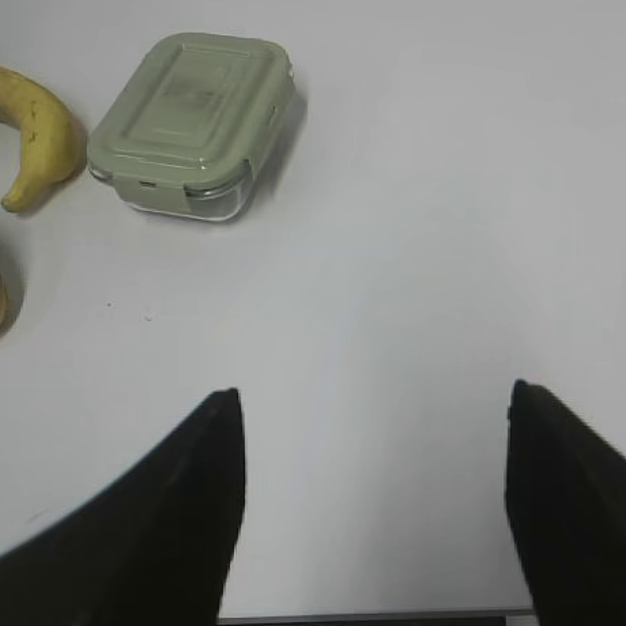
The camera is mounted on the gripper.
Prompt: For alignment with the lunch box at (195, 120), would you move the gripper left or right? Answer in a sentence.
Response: In the photo, the lunch box at (195, 120) is found to the left of the gripper.

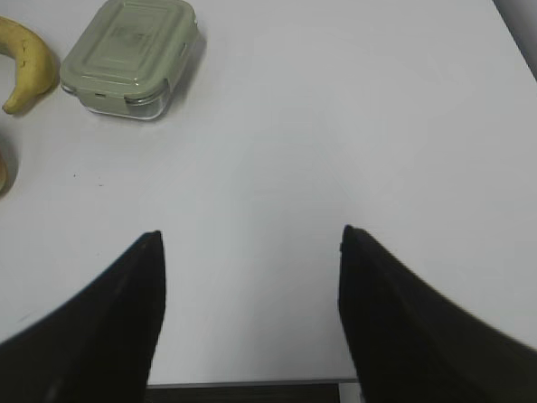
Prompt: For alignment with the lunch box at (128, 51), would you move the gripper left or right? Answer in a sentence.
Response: In the photo, the lunch box at (128, 51) is found to the left of the gripper.

